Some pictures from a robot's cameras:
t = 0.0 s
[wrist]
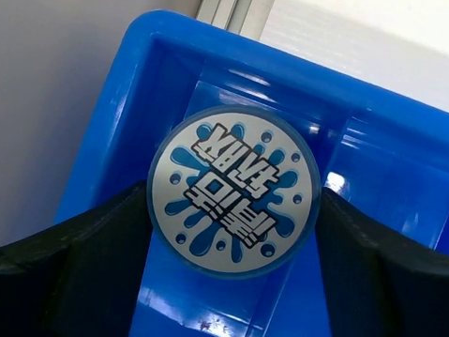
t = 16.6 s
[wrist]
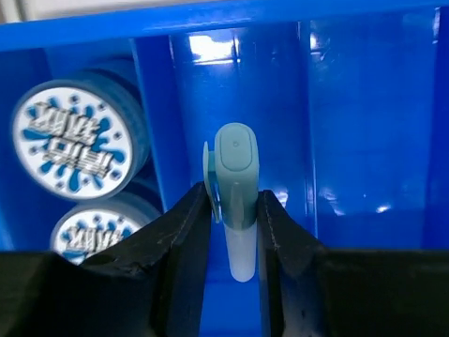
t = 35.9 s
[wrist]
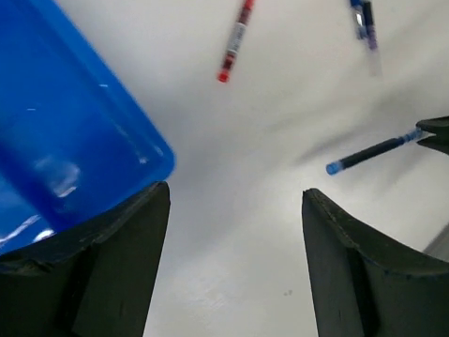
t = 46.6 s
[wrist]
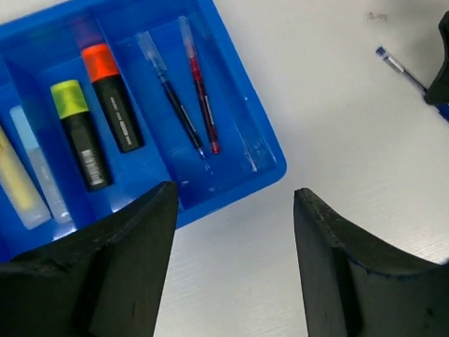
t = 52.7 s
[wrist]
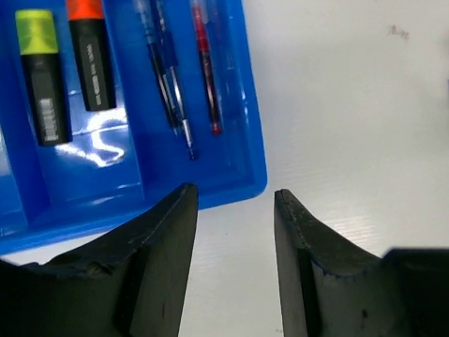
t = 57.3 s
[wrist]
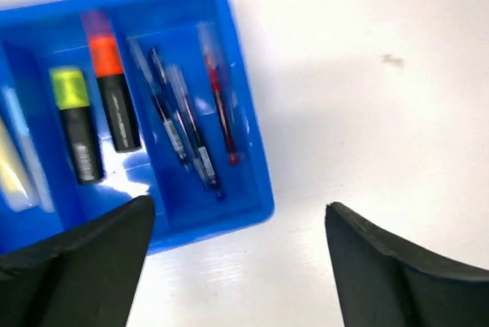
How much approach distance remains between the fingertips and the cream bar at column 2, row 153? 0.112 m.
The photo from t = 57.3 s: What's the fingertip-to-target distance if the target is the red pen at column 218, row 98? 0.207 m.
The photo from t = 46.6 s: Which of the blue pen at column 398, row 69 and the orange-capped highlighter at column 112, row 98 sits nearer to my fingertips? The orange-capped highlighter.
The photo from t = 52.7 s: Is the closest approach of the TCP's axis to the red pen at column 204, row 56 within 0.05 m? Nope.
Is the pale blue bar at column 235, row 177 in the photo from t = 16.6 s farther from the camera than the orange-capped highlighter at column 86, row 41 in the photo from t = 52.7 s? Nope.
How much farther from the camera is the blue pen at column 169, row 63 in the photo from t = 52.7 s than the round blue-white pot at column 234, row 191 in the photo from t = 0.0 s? 0.192 m.
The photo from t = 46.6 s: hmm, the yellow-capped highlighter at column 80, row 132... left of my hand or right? Left.
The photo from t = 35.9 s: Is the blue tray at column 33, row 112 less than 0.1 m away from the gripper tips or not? Nope.
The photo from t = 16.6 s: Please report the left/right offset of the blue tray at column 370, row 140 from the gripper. Right: 0.086 m.
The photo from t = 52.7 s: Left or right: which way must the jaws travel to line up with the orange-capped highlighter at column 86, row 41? Left.
